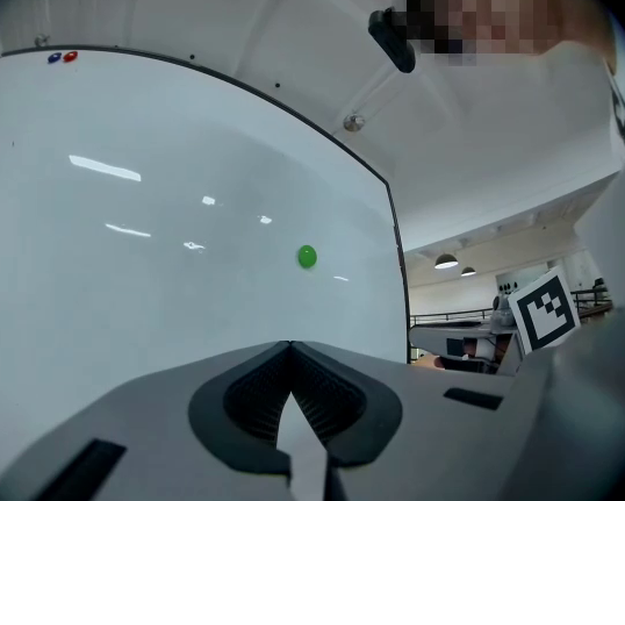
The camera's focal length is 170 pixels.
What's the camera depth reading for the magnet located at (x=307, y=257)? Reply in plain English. 237 mm.
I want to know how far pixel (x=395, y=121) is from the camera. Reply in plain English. Approximately 1994 mm.
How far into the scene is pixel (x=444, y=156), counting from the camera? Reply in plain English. That's 2168 mm.
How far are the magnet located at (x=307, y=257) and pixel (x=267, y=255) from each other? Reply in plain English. It's about 58 mm.
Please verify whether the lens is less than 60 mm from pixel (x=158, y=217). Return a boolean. False
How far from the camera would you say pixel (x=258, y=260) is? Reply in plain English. Looks like 192 mm.
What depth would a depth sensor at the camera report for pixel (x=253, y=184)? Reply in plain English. I'd say 212 mm.
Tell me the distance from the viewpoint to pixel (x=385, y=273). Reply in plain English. Maybe 376 mm.
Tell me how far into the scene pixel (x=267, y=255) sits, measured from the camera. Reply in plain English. About 202 mm.
